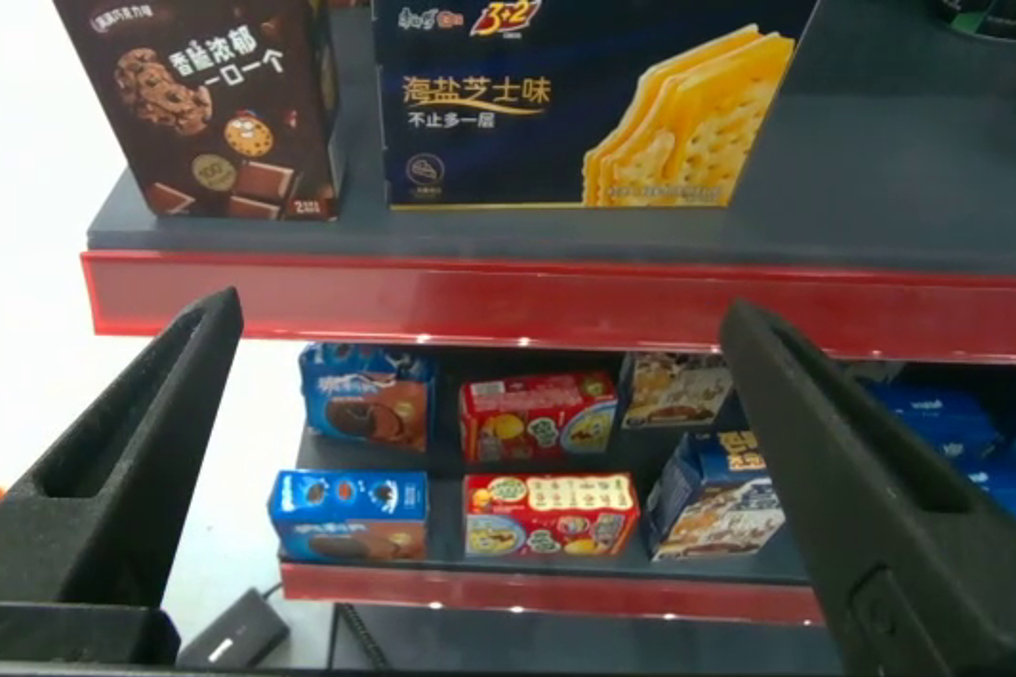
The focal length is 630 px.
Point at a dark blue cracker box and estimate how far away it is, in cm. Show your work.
Location: (347, 515)
Edges: (271, 516), (426, 516)
Size in the image = 426 - 271 = 155 px
Real size ≈ 13.2 cm
Depth = focal length * real size / size in the image = 630 * 13.2 / 155 = 53.7 cm
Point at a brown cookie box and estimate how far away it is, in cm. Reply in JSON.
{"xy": [212, 73], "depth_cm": 23.6}
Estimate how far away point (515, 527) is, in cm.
53.8
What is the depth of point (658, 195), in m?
0.283
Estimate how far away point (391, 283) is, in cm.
28.2
